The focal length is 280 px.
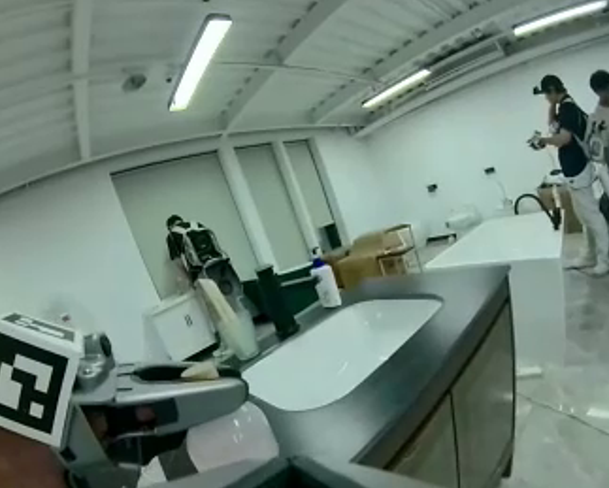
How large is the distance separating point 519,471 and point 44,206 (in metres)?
4.19

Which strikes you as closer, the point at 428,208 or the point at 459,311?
the point at 459,311

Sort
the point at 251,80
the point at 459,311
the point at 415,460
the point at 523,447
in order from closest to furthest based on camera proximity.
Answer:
the point at 415,460 < the point at 459,311 < the point at 523,447 < the point at 251,80

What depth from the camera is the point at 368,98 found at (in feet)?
13.80

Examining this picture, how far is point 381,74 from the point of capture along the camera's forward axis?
12.069 ft

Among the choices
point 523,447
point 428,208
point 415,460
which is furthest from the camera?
point 428,208

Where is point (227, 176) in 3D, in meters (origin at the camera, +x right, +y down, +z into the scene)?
(-1.041, -0.951, 3.897)

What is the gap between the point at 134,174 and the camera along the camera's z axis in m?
3.19

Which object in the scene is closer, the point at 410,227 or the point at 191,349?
the point at 191,349

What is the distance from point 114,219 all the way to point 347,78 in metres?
3.29

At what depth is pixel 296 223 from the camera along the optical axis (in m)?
4.51

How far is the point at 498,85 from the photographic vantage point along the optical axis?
350.9 cm

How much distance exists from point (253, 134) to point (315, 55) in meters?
1.55

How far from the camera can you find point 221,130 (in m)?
3.75

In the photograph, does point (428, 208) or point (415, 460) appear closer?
point (415, 460)

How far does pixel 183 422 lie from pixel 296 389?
0.39 meters

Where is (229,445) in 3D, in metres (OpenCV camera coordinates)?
(-0.061, 0.158, 0.183)

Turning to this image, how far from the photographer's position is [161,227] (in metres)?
3.25

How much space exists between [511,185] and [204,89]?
4.20 meters

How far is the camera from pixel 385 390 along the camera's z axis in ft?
1.05

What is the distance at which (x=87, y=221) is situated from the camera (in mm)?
2715

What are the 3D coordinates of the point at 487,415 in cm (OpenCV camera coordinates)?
(41.0, 35.0, 48.4)

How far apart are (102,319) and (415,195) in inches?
198.73
